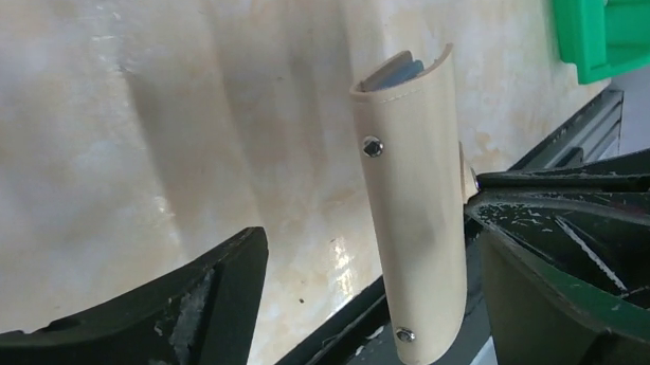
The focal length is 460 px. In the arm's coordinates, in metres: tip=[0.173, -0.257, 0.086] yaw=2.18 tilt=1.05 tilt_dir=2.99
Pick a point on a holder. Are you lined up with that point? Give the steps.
Holder: pixel (411, 216)
Going straight down, the gripper lands at: (236, 207)
Gap right in the picture ≈ 0.008 m
Gap up in the picture ≈ 0.009 m
Picture right, in the arm's axes = (cos(yaw), sin(yaw)) = (cos(2.18), sin(2.18)) = (-0.572, 0.820)
Picture up, in the arm's axes = (-sin(yaw), cos(yaw)) = (-0.820, -0.572)
Move = gap right * picture right + gap up * picture up = 0.008 * (-0.572, 0.820) + 0.009 * (-0.820, -0.572) = (-0.012, 0.001) m
Target = tip + move = (0.173, -0.257) + (-0.012, 0.001) = (0.161, -0.256) m
Length of the move = sqrt((-0.012)^2 + 0.001^2) = 0.012 m
Lined up (within 0.02 m)? 0.012 < 0.02, so yes
